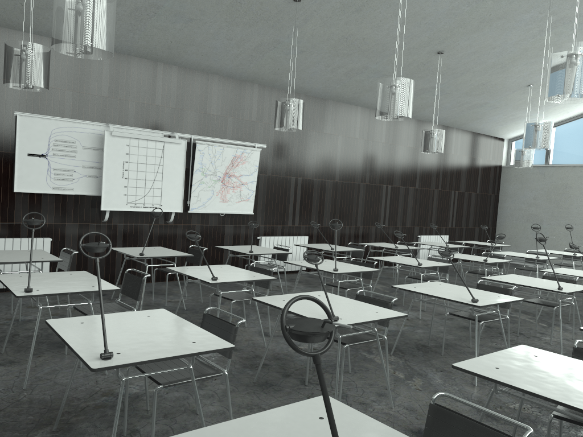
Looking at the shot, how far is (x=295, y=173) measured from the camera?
907 cm

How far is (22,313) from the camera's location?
5.39 metres

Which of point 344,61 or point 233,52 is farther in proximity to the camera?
point 344,61

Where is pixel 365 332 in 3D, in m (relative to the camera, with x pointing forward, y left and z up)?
(3.43, -0.50, -0.77)

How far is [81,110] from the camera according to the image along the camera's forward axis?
266 inches

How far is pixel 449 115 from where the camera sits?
36.5 feet

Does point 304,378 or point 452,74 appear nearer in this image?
point 304,378

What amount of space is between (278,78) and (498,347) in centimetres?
539

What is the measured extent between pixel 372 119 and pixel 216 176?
12.7ft

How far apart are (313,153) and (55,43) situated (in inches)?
257

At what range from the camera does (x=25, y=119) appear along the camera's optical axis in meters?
6.31

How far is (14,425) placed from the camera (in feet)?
9.68

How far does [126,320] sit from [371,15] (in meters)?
5.60

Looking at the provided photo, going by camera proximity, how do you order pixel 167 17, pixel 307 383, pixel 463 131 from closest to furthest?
pixel 307 383, pixel 167 17, pixel 463 131

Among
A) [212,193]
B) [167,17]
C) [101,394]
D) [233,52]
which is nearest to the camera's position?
[101,394]

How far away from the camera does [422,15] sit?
7.03 metres

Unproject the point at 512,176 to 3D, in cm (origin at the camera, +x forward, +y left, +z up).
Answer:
(1316, -575, 111)

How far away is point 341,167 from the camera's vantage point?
9776mm

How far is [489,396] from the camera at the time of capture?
8.10 ft

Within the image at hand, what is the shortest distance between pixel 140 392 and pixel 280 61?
18.7 feet

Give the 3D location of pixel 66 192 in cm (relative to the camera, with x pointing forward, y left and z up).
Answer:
(666, 297, 35)

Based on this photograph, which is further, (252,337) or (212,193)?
(212,193)

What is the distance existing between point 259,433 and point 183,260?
6395mm
